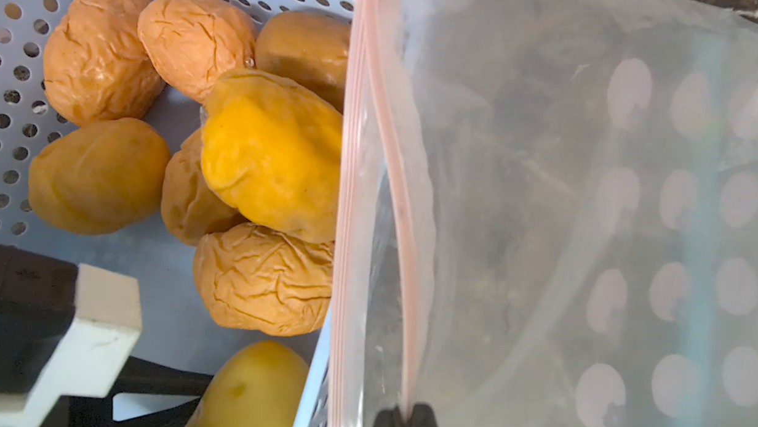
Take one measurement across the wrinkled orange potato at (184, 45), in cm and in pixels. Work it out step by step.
True size ≈ 5.8 cm
Edge pixels: (155, 67), (236, 8)
Size in pixels = √((236 − 155)² + (67 − 8)²) = 100 px
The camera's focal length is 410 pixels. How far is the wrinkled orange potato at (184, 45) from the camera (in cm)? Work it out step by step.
Distance from the camera = focal length × true size / size in pixels = 410 × 5.8 / 100 = 23.8 cm
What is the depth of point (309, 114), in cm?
17.3
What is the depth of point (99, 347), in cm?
12.6
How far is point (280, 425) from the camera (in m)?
0.197
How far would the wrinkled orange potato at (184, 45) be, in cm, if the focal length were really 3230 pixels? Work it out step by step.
Distance from the camera = focal length × true size / size in pixels = 3230 × 5.8 / 100 = 187.3 cm
